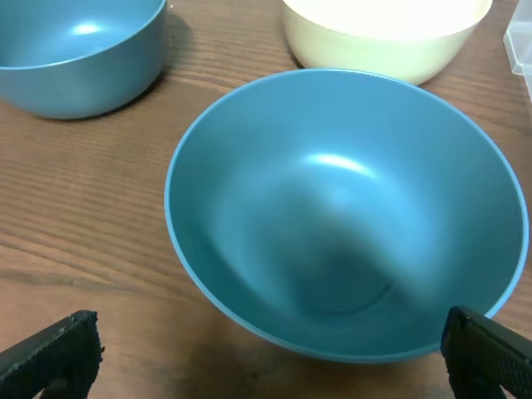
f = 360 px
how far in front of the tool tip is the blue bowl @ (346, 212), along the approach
Around 0.133 m.
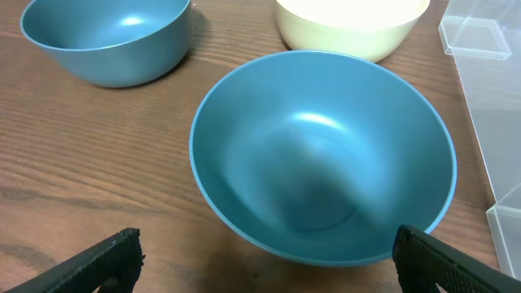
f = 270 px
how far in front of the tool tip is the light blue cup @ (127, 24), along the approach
Around 0.312 m.
